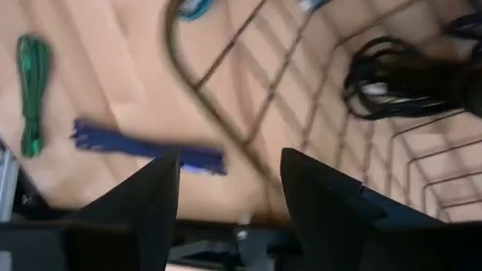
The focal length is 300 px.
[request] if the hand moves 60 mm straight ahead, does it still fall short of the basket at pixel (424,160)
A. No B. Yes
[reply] B. Yes
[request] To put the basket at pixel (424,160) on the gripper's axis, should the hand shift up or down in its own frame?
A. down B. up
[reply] A. down
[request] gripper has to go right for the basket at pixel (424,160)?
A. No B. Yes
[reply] B. Yes
